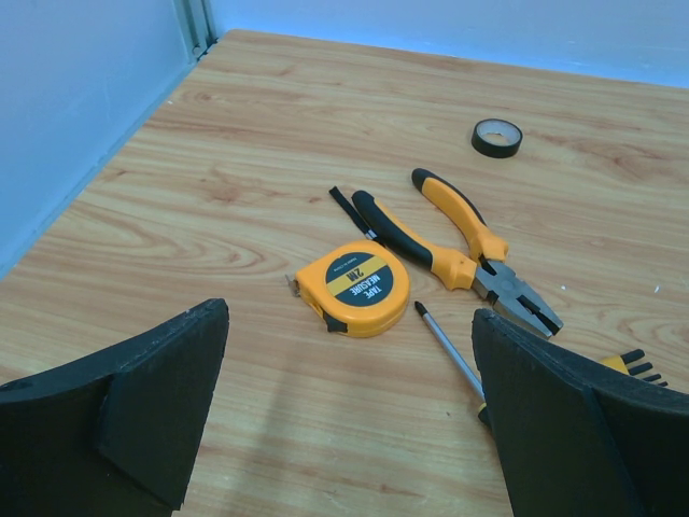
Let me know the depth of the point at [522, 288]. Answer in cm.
25.7cm
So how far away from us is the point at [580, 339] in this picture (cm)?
25.4cm
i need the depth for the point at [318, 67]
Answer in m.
0.453m
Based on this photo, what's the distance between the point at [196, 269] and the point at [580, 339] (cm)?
24.8cm
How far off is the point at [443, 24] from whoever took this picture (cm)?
47.2cm
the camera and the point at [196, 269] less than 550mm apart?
yes
